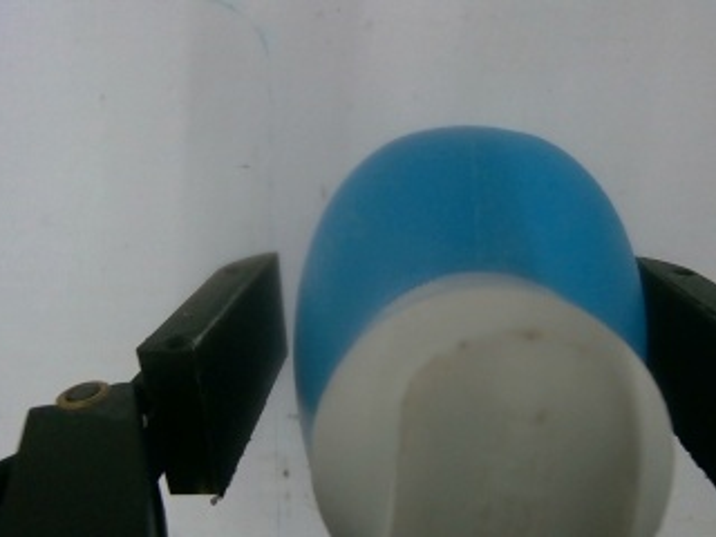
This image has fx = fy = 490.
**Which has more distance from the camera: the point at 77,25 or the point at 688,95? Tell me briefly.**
The point at 77,25 is deeper.

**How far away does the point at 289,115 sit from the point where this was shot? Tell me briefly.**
227 millimetres.

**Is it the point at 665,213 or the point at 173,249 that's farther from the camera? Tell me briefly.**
My answer is the point at 173,249.

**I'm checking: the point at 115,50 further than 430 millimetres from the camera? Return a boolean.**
False

